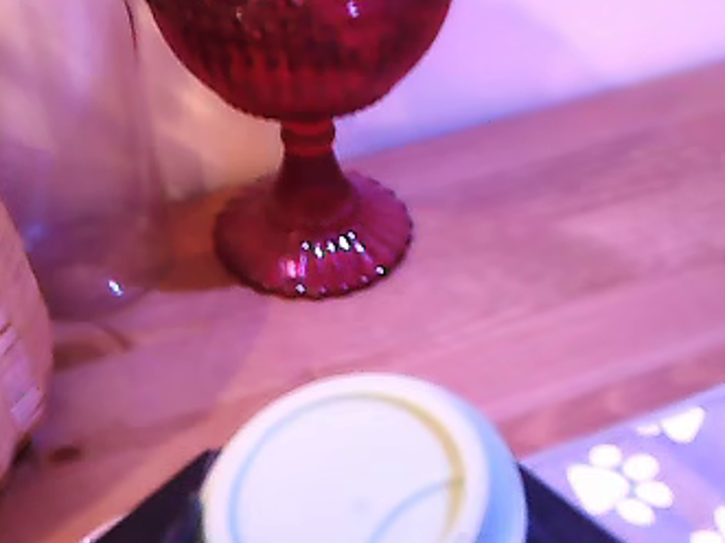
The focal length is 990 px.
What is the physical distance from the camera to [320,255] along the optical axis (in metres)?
0.429

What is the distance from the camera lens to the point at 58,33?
0.355 m

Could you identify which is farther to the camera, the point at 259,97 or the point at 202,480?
the point at 259,97

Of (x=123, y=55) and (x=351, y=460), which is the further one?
(x=123, y=55)

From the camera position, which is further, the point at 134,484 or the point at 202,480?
the point at 134,484

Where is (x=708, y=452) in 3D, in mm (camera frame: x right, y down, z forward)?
(122, 64, 361)

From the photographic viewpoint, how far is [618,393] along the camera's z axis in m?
0.385

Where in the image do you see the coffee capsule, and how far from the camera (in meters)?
(353, 524), 0.104 meters

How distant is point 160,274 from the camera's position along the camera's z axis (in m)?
0.438

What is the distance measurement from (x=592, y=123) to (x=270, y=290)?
8.15 inches

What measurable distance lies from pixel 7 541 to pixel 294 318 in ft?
0.473

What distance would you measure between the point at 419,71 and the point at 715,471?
0.242m

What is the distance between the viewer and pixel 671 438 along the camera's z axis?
365 mm

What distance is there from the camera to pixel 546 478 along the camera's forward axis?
0.352 m

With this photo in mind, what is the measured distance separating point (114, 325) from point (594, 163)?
248mm

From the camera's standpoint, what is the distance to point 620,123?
1.727 ft

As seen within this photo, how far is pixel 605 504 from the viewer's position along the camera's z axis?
1.129 ft

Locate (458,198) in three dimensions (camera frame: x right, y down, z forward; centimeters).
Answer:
(4.6, -3.5, 47.9)
